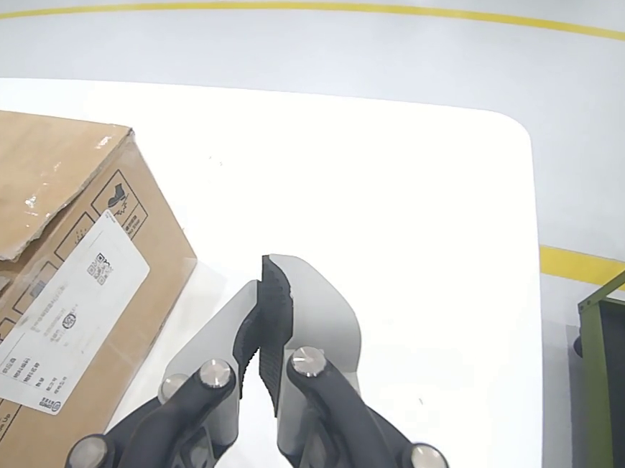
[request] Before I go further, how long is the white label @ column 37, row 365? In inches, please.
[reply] 4.9 in.
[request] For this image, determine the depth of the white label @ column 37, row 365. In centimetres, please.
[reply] 20.7 cm.
